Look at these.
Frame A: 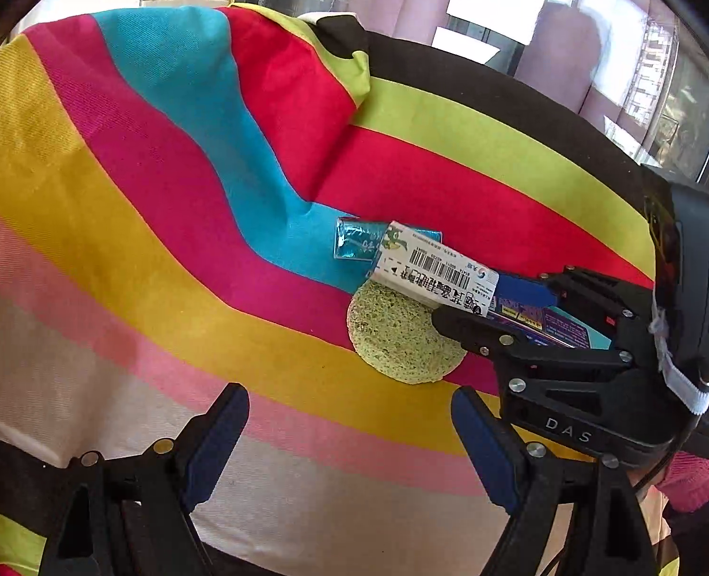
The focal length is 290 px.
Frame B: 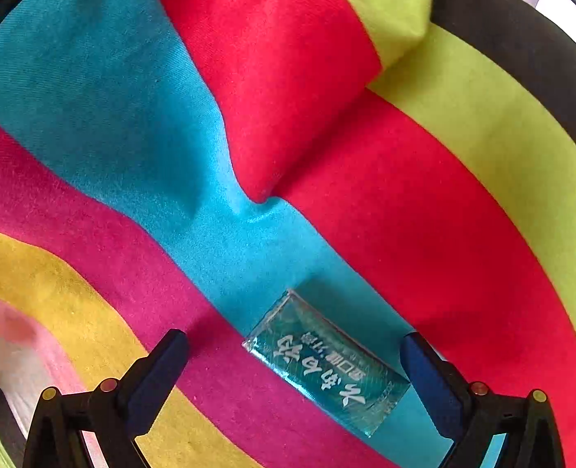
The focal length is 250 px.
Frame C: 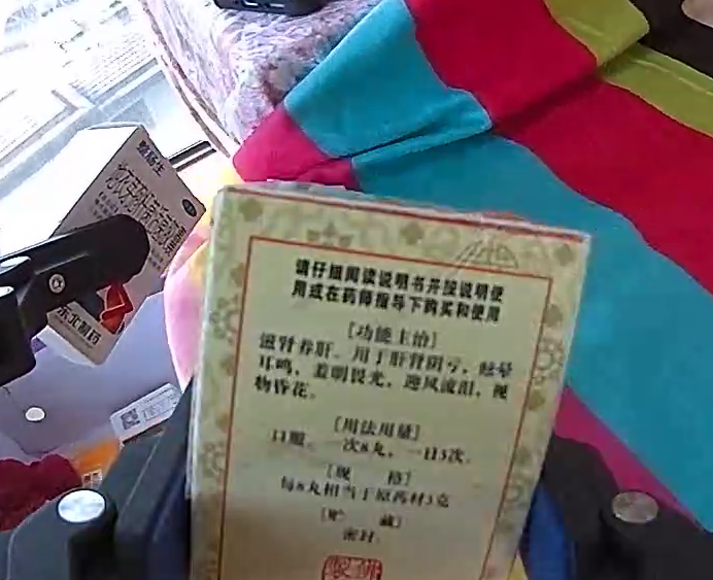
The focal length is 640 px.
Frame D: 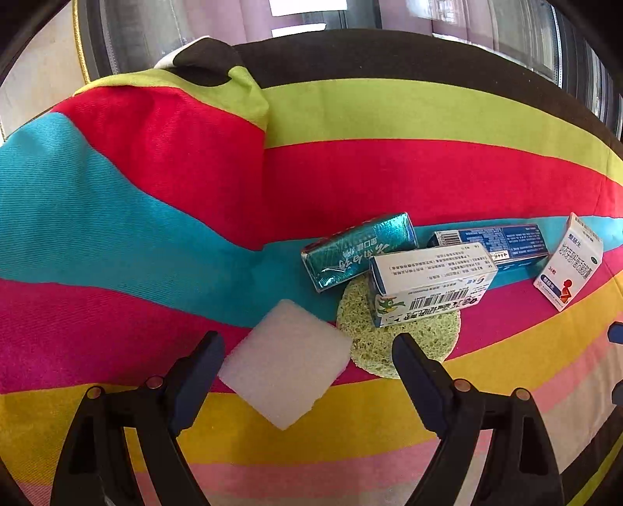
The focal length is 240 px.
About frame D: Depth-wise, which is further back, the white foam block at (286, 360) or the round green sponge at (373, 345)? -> The round green sponge.
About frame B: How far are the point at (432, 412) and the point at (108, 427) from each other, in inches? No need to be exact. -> Roughly 4 inches.
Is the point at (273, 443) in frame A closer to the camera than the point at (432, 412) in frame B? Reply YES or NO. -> NO.
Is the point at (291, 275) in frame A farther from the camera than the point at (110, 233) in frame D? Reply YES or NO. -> YES.
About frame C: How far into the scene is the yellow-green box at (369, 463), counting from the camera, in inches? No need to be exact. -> Roughly 3 inches.
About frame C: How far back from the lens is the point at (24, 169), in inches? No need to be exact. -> Roughly 49 inches.
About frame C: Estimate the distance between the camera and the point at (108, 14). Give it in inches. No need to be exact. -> Roughly 44 inches.
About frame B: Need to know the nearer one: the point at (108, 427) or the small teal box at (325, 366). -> The point at (108, 427).
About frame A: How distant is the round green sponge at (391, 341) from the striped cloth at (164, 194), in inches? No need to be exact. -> Roughly 5 inches.
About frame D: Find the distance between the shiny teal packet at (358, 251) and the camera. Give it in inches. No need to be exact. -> Roughly 5 inches.
